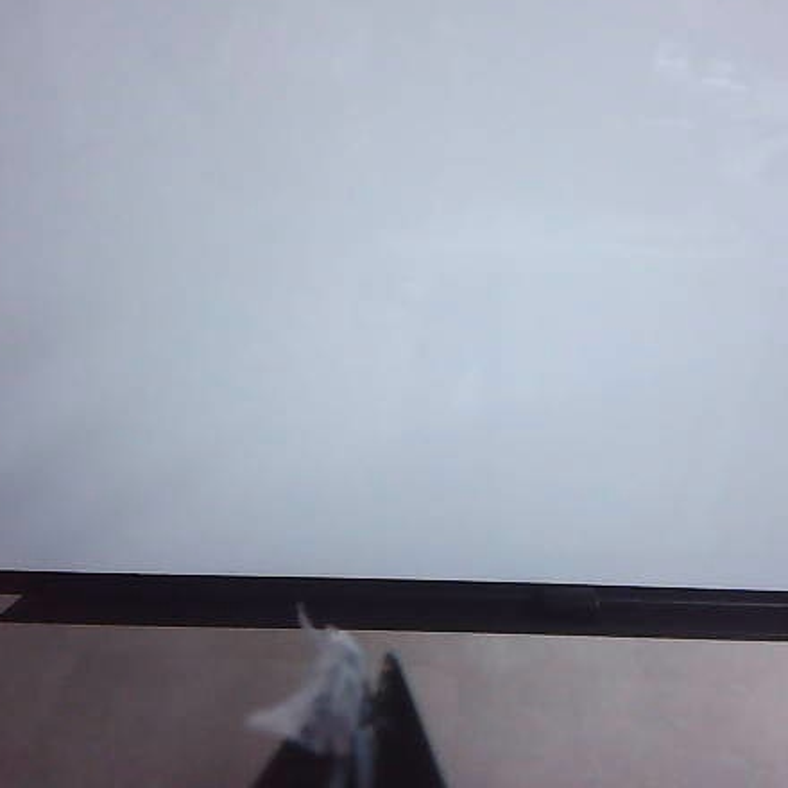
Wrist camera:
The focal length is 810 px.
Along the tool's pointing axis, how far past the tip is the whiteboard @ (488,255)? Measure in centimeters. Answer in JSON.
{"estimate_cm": 31.4}
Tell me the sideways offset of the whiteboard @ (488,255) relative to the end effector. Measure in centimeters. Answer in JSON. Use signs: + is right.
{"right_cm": 2.8}
